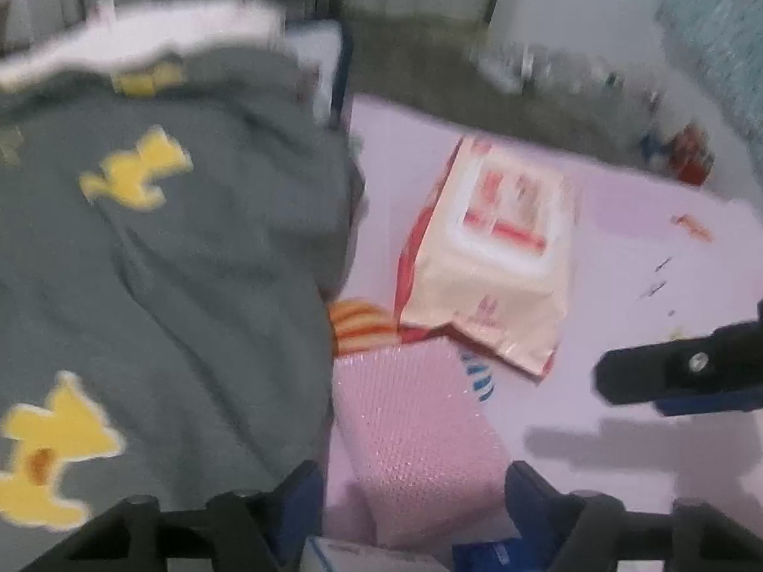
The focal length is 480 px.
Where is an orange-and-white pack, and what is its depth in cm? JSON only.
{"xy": [487, 254], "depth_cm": 29.4}
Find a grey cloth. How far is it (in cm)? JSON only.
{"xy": [171, 327], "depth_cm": 20.4}
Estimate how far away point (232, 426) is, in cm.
20.3
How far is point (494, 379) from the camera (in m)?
0.314
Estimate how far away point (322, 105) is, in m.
0.327
